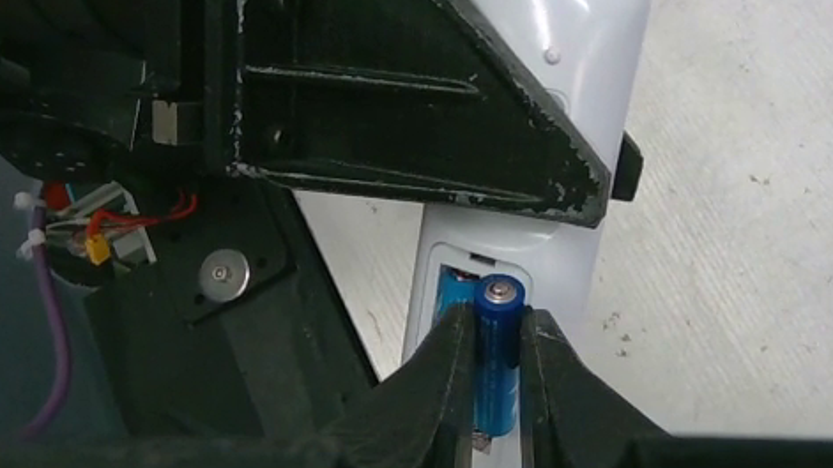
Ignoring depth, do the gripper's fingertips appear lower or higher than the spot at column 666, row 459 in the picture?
higher
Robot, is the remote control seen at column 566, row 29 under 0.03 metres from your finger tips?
no
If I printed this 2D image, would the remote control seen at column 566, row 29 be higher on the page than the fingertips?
yes
